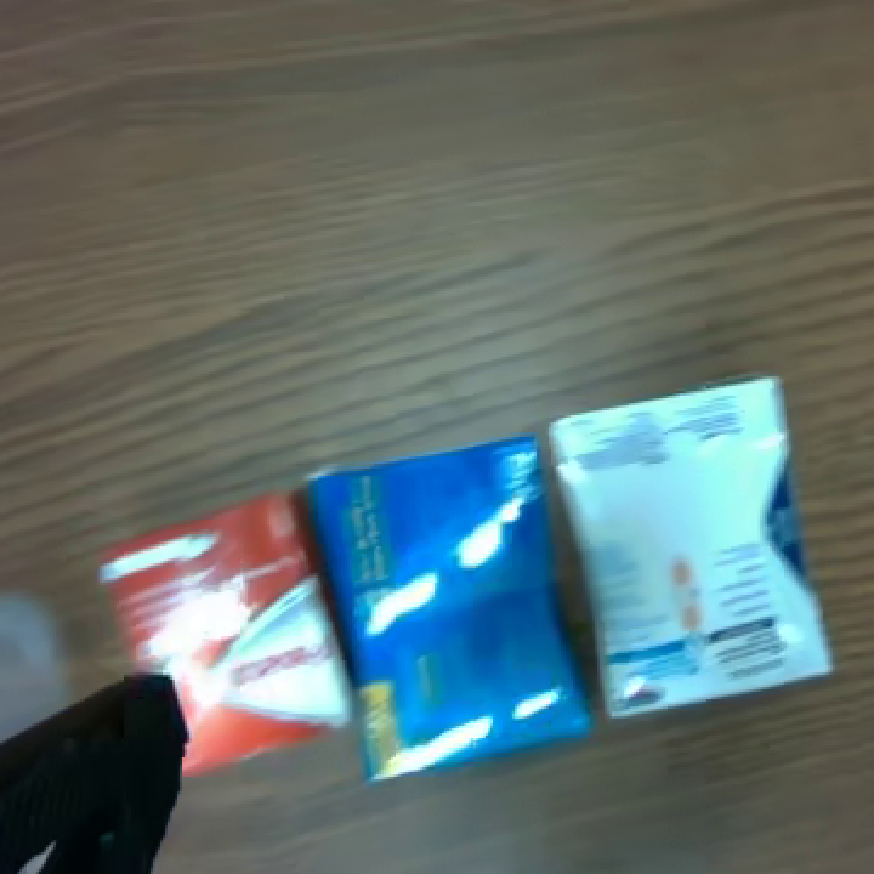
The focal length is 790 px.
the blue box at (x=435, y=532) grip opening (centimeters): 8
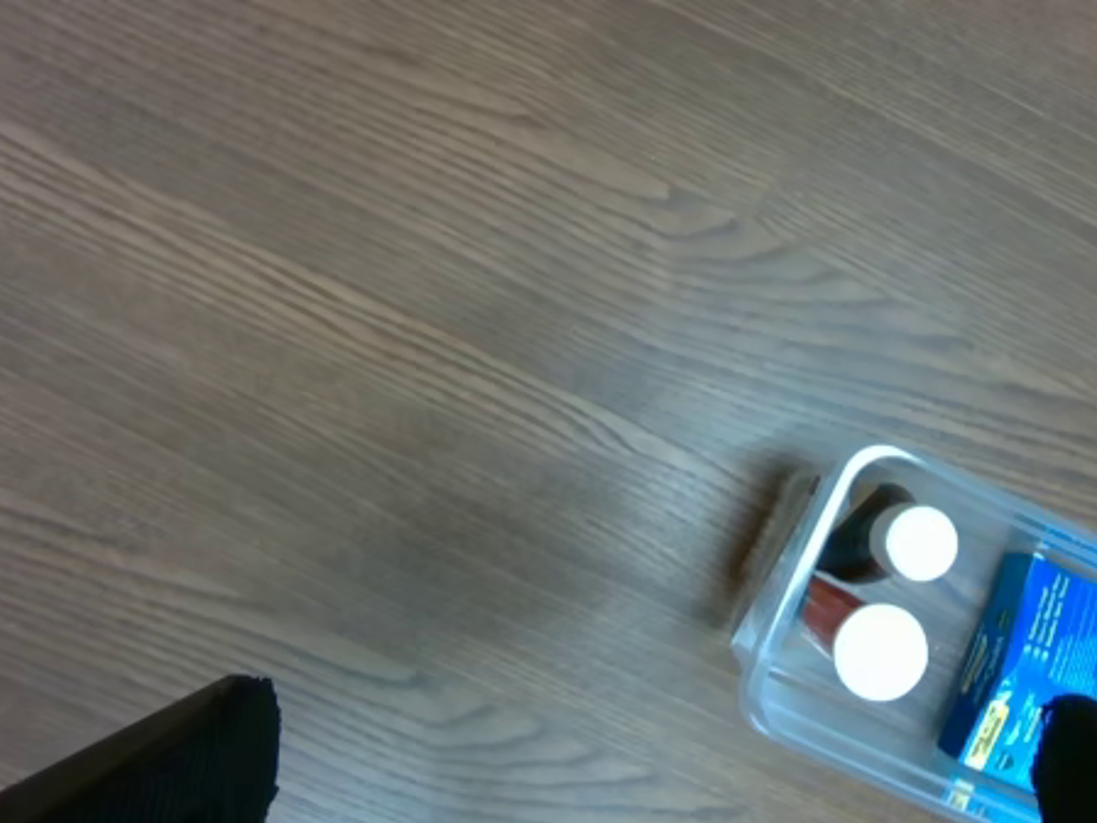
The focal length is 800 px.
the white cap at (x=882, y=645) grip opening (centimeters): 3
